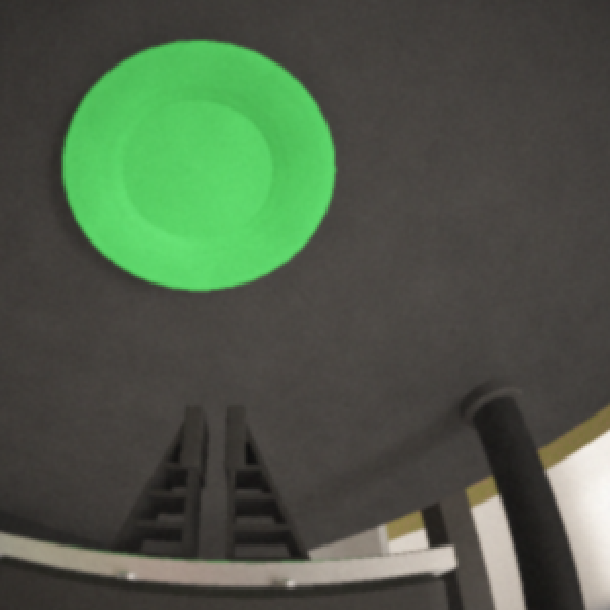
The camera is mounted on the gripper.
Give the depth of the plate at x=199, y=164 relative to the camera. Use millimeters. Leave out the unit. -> 224
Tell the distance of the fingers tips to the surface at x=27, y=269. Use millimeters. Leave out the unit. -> 261
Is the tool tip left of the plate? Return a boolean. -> False
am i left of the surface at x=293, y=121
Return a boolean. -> True
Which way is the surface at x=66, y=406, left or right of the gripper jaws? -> left
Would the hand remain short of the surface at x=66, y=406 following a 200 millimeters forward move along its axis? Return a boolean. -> False
